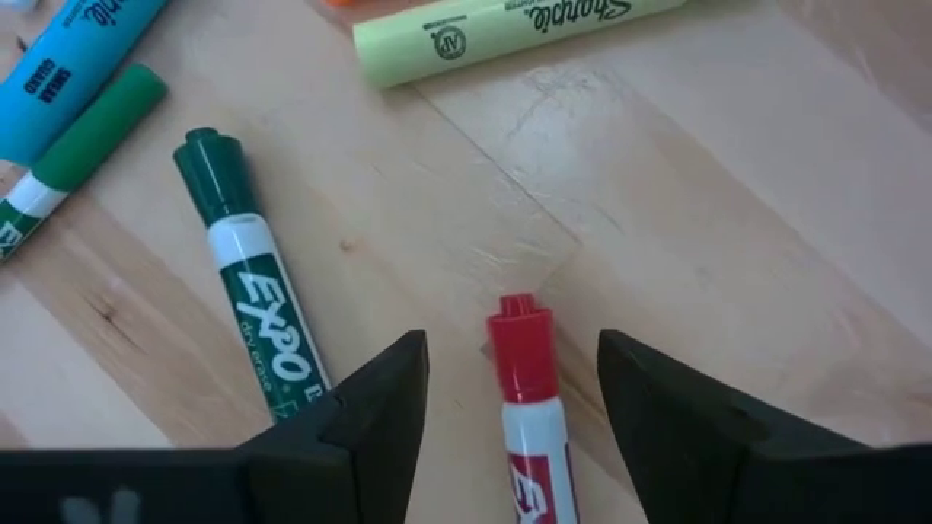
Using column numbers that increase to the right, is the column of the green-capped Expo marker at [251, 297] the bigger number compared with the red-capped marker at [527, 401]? No.
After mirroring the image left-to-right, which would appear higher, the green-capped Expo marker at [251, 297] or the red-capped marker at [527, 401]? The green-capped Expo marker.
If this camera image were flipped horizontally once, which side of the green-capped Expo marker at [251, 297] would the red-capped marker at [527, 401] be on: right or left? Left.
